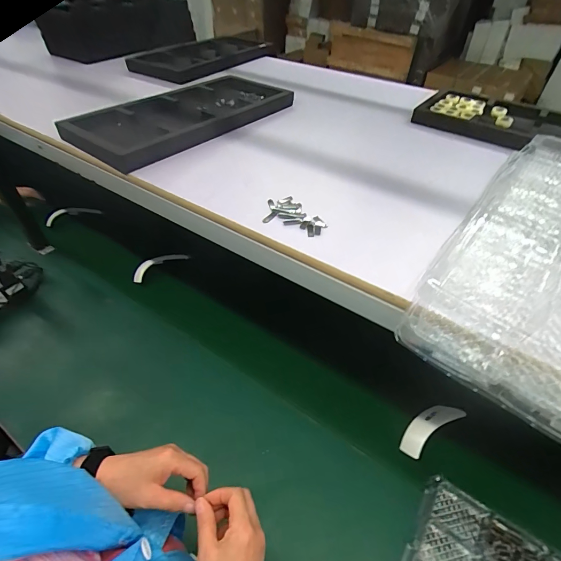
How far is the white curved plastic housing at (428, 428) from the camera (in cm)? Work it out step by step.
Endpoints: (402, 453), (452, 407)
Real span ≈ 14.7 cm
Apparent span = sqrt((452 - 402)^2 + (453 - 407)^2) = 68 px
Focal length ≈ 330 px
Distance from the camera = focal length * real span / apparent span = 330 * 14.7 / 68 = 71.3 cm
